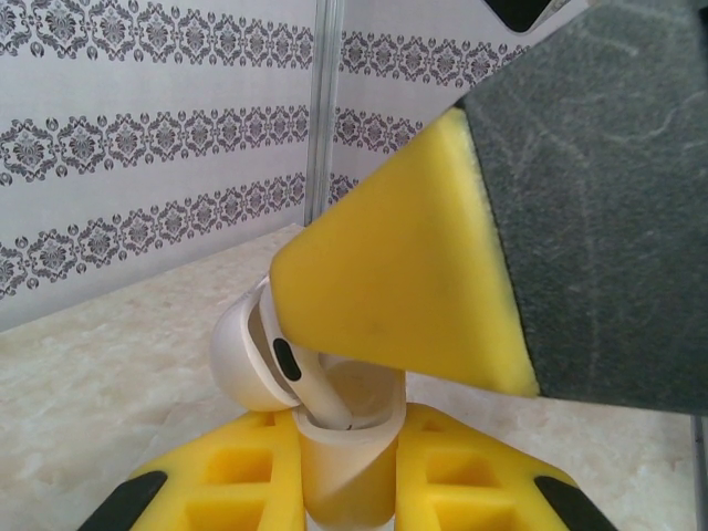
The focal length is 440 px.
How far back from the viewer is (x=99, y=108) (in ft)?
1.78

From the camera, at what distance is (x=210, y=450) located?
0.222ft

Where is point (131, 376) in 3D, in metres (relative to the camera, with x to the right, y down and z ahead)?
(-0.235, 0.117, 0.471)

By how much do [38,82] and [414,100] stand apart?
1.813ft

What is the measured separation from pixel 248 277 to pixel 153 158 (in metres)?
0.22

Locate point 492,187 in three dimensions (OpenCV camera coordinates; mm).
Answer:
(17, -9, 50)

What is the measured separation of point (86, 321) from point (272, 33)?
0.54 meters

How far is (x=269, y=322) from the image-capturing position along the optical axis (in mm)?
76

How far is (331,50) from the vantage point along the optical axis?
0.81m

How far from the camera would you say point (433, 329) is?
5.4 cm

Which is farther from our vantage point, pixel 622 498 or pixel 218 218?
pixel 218 218

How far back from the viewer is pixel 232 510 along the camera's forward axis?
5.7 cm

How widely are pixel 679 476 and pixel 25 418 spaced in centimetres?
63.3

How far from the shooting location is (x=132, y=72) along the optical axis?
0.56 m

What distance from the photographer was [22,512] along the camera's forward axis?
0.33 metres

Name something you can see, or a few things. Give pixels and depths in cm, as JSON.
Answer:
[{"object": "white pebble case", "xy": [352, 474], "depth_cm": 7.3}]

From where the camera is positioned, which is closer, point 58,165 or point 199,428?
point 199,428

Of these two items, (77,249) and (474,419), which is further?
(77,249)
